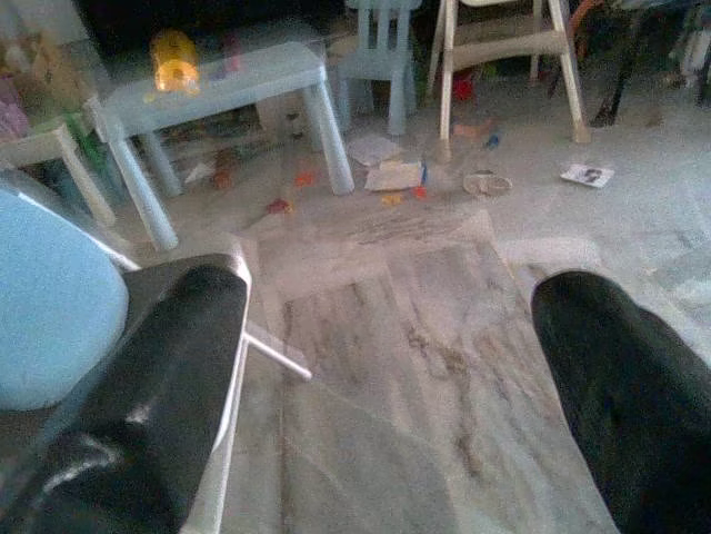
Pixel <331, 147> appears at a camera distance of 1.59 meters.
Pixel <602, 246> appears at a camera distance of 1.25 meters.
Pixel <379, 231> appears at a camera distance of 1.46 meters.
Pixel <468, 448> appears at a camera distance of 0.87 meters.
Pixel <477, 224> appears at a camera distance of 1.41 meters.
Pixel <263, 381> appears at a camera distance of 1.08 meters.
The camera sees pixel <489, 275> at a depth of 1.22 meters.
